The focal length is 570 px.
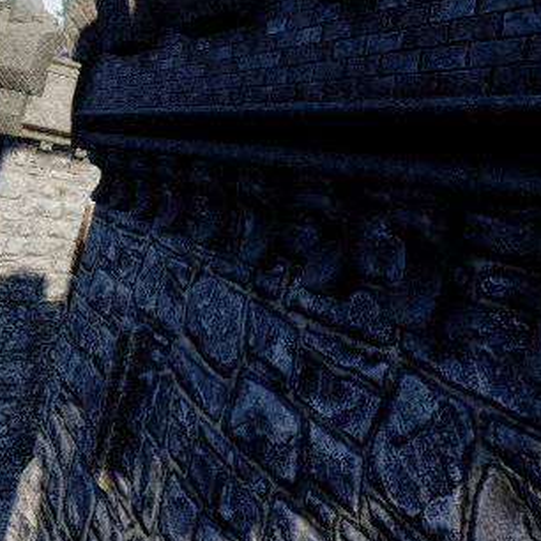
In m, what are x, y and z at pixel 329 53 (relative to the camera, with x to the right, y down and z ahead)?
(0.42, -1.56, 3.87)

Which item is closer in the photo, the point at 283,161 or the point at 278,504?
the point at 283,161

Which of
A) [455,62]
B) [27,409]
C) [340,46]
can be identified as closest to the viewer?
[455,62]

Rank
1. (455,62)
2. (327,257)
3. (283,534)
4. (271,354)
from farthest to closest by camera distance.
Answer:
(271,354)
(283,534)
(327,257)
(455,62)

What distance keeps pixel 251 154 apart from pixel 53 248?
16485 mm

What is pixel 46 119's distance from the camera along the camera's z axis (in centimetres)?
1835

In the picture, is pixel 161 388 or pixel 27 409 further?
pixel 27 409

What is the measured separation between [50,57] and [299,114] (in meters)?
16.3

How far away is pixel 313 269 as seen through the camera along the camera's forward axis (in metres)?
4.34

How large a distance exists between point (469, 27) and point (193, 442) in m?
4.64

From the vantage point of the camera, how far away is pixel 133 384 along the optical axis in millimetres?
7383

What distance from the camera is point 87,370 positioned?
891 cm

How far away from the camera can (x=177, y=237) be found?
22.8ft

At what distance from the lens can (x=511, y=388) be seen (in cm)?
301

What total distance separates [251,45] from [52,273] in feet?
54.6

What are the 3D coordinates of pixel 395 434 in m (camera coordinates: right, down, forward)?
(0.81, 0.99, 3.73)

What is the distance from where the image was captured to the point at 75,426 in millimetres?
8971

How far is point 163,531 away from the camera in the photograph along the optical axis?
20.6ft

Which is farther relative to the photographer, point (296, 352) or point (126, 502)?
point (126, 502)

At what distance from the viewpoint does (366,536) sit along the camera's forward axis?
153 inches

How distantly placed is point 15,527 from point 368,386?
786 cm

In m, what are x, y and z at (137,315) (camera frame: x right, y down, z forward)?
(-1.56, 0.47, 7.66)

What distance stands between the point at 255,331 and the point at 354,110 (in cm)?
243
